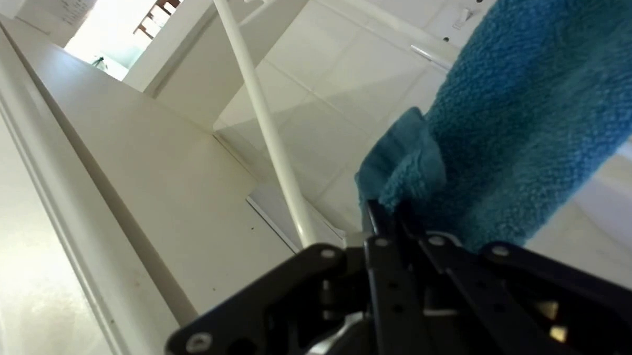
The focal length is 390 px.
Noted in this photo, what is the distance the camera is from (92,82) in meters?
0.359

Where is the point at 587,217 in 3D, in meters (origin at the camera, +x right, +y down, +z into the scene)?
(0.250, 0.037, 0.351)

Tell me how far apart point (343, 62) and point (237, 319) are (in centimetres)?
47.1

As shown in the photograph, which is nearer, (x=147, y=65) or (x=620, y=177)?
(x=620, y=177)

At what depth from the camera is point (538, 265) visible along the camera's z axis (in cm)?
11.1

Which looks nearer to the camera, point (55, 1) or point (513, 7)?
point (513, 7)

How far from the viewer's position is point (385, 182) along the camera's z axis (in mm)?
169

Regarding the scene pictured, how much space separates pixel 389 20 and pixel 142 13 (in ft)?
17.308

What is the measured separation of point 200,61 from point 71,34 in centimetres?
265.2

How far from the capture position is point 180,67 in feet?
2.162

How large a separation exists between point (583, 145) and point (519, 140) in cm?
2.2

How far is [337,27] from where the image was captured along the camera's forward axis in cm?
54.0

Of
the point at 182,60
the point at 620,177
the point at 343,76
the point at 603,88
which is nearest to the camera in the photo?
the point at 603,88

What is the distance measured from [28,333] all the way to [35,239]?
41 millimetres

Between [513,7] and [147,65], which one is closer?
[513,7]

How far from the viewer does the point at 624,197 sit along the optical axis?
0.851 feet

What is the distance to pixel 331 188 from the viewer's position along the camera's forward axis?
0.474m

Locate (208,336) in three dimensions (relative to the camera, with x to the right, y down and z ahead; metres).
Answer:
(-0.024, 0.036, 0.086)

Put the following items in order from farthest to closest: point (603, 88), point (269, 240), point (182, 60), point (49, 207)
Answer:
1. point (182, 60)
2. point (269, 240)
3. point (49, 207)
4. point (603, 88)

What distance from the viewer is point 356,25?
52.7cm

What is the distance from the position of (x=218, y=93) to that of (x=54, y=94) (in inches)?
13.69

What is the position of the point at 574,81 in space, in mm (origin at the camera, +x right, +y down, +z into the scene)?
(97, -36, 143)

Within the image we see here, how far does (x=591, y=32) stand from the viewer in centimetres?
14.0
